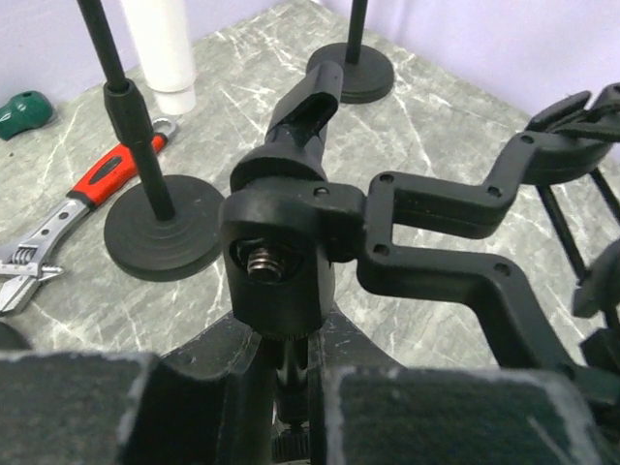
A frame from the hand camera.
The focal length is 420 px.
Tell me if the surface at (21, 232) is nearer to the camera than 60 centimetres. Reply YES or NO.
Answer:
YES.
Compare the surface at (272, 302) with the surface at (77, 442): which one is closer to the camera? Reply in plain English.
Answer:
Comparing how far the surface at (272, 302) and the surface at (77, 442) are from the camera, the nearer is the surface at (77, 442).
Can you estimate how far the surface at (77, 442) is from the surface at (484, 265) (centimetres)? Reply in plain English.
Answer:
The distance from the surface at (484, 265) to the surface at (77, 442) is 10.0 centimetres.
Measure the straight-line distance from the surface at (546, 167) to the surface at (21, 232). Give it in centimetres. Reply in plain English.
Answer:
The distance separating the surface at (546, 167) and the surface at (21, 232) is roughly 40.9 centimetres.
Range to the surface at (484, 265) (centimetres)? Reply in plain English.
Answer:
The distance from the camera to the surface at (484, 265) comes out to 10.8 centimetres.
